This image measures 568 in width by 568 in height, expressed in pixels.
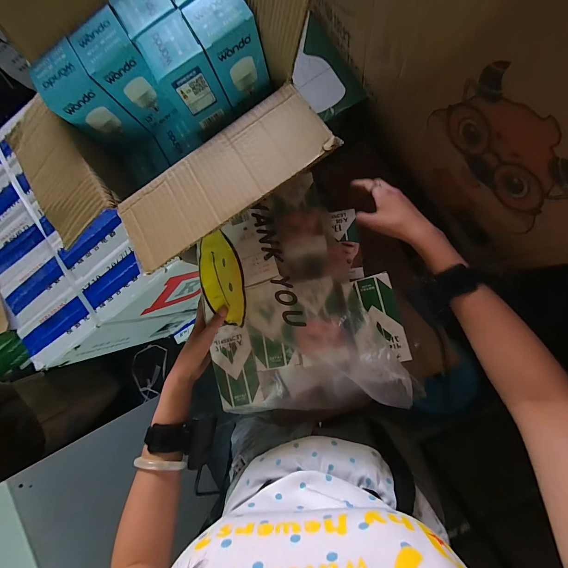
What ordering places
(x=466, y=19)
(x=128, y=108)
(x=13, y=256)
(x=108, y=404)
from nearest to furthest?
(x=466, y=19) → (x=128, y=108) → (x=13, y=256) → (x=108, y=404)

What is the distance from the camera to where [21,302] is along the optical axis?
55.3 cm

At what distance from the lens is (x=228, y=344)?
1.465ft

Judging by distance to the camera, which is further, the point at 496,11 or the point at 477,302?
the point at 477,302

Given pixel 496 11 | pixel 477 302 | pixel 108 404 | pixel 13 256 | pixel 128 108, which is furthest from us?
pixel 108 404

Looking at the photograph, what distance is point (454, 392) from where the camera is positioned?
1165mm

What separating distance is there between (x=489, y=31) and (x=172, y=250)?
0.36 m

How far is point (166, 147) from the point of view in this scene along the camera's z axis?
49.2 centimetres

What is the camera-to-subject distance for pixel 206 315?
0.46 m

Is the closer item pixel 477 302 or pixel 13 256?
pixel 477 302

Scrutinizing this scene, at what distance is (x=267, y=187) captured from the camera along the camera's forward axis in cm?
33.2

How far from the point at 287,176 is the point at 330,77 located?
271 millimetres

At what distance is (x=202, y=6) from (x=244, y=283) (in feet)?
1.15

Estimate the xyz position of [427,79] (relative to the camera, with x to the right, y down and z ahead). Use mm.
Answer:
(161, -230, 313)

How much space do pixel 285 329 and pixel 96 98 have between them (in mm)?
431

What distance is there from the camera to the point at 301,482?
320 millimetres

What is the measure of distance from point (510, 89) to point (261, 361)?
413 mm

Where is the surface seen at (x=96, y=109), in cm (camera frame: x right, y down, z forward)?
(-27.6, -25.7, 41.0)

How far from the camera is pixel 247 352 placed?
442 mm

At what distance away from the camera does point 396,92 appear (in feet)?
1.24

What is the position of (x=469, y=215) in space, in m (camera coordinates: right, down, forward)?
(0.267, -0.098, 0.401)

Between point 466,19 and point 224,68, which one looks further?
point 224,68

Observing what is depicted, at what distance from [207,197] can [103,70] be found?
229 mm
